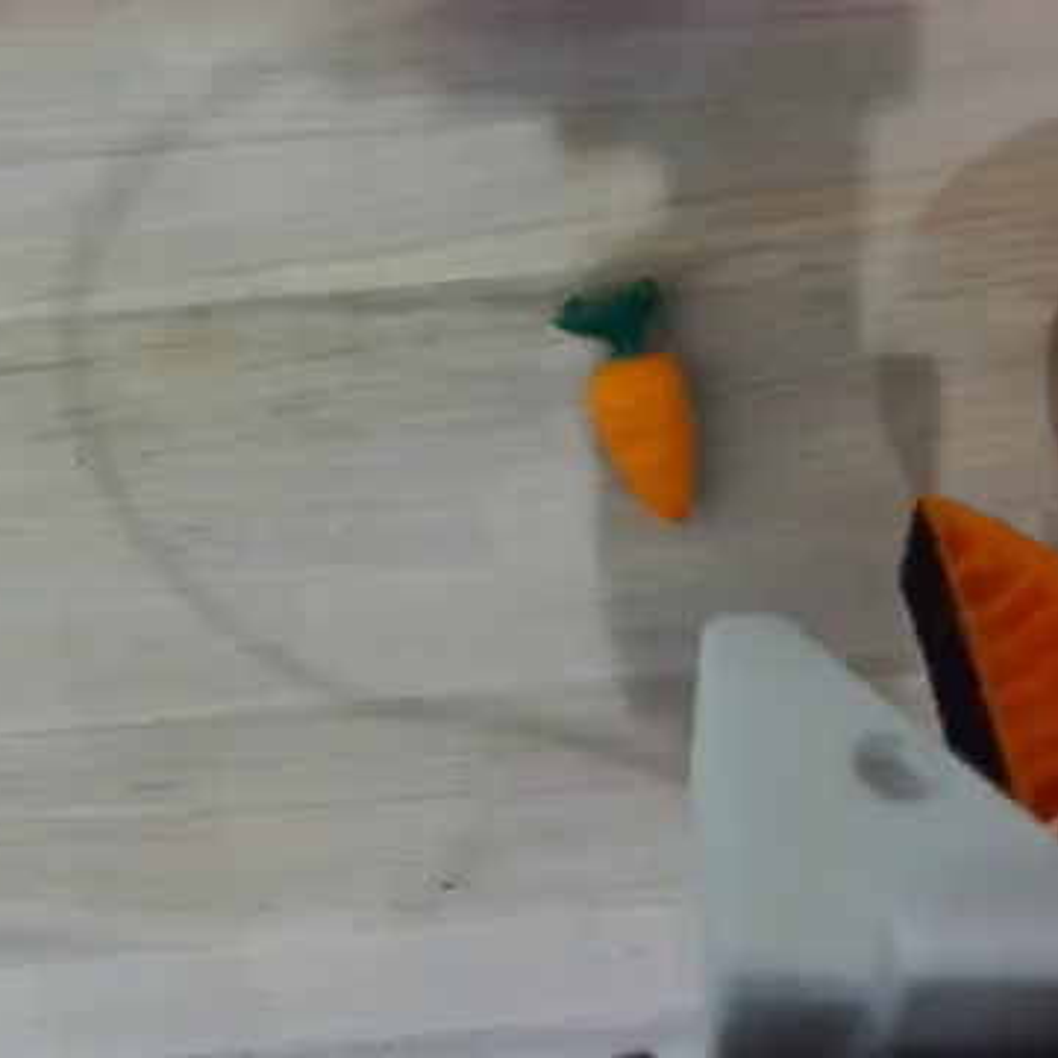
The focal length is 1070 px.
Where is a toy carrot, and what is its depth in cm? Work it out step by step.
Location: (636, 395)
Edge pixels: (605, 292), (667, 519)
Size in pixels = sqrt((667 - 605)**2 + (519 - 292)**2) = 235 px
Physical size ~ 7.3 cm
Depth = focal length * physical size / size in pixels = 1070 * 7.3 / 235 = 33.2 cm
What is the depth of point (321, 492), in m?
0.353
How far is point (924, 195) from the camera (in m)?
0.343
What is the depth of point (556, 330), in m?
0.346
